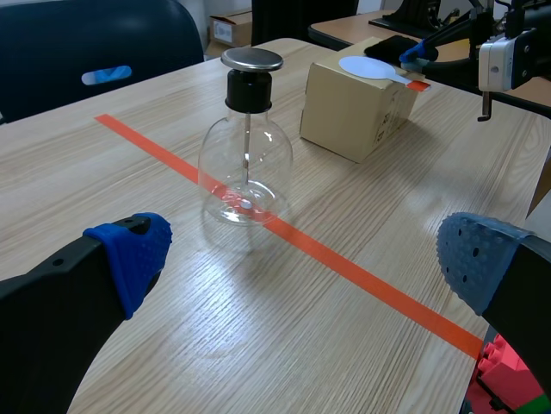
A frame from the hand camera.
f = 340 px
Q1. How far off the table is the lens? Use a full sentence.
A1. The lens's height over the table is 9.9 inches.

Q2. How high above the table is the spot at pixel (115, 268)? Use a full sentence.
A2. The spot at pixel (115, 268) is 7.0 inches above the table.

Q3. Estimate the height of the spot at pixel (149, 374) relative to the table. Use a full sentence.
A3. Measured up from the table, the spot at pixel (149, 374) is at 0.0 inches.

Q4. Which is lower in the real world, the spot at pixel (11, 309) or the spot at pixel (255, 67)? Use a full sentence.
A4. The one that's lower is the spot at pixel (255, 67).

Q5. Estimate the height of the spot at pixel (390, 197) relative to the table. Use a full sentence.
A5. Measured up from the table, the spot at pixel (390, 197) is at 0.0 inches.

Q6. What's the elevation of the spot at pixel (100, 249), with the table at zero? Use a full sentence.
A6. Relative to the table, the height of the spot at pixel (100, 249) is 7.3 inches.

